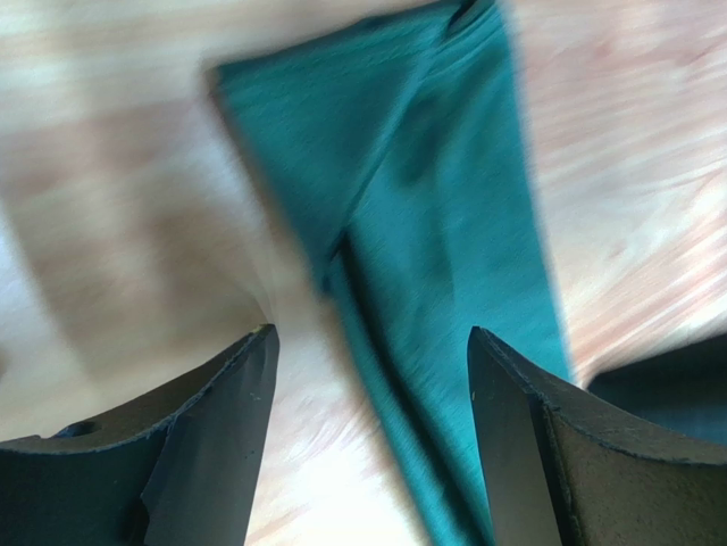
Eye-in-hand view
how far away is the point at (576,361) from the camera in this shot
about 23.9 cm
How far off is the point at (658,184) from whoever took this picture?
about 23.5 cm
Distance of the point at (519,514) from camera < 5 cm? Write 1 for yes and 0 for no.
0
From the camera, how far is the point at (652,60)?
about 21.0 cm
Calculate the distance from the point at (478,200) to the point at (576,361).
about 11.2 cm
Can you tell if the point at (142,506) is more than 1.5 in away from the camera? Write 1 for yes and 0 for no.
1
